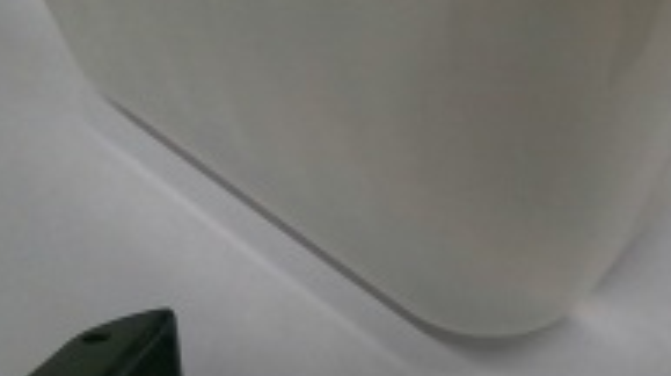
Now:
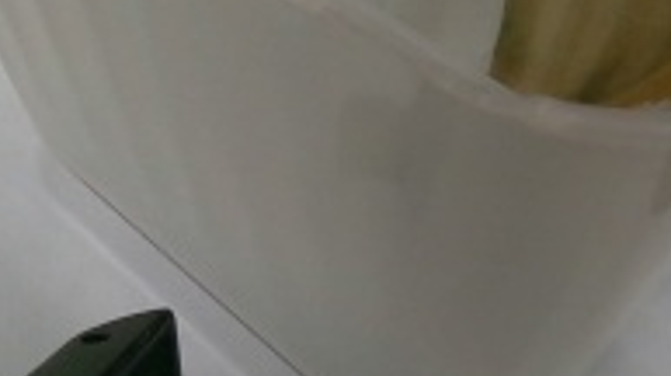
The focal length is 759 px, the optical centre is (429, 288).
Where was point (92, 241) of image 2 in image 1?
[135, 167]
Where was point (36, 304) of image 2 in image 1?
[87, 224]
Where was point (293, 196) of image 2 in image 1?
[321, 53]
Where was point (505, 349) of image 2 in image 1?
[535, 188]
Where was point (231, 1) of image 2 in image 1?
out of view
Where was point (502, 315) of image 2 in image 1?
[528, 143]
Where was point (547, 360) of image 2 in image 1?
[578, 204]
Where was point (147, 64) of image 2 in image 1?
out of view
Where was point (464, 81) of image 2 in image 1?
out of view
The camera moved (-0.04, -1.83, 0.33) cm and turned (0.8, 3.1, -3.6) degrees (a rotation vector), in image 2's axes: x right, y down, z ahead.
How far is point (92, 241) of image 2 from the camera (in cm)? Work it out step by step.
Same point in image 1: (135, 167)
Lens distortion: small
Without the rotation = (135, 167) rotated by (-0.8, -3.1, 3.6) degrees = (96, 155)
Parallax in y = 155 - 241 = -86 px
Pixels from centre = 155 - 288 = -133 px
Depth = (focal length * move down - pixels from centre * move ahead) / parallax = (759 * (-1.83) - (-133) * 0.33) / (-86) = (-1388.97 - (-43.89)) / (-86) = -1345.08 / (-86) = 15.6 cm
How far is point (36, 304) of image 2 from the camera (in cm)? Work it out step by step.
Same point in image 1: (87, 224)
Lens distortion: small
Without the rotation = (87, 224) rotated by (-0.8, -3.1, 3.6) degrees = (41, 210)
Parallax in y = 210 - 304 = -94 px
Pixels from centre = 210 - 288 = -78 px
Depth = (focal length * move down - pixels from centre * move ahead) / parallax = (759 * (-1.83) - (-78) * 0.33) / (-94) = (-1388.97 - (-25.74)) / (-94) = -1363.23 / (-94) = 14.5 cm
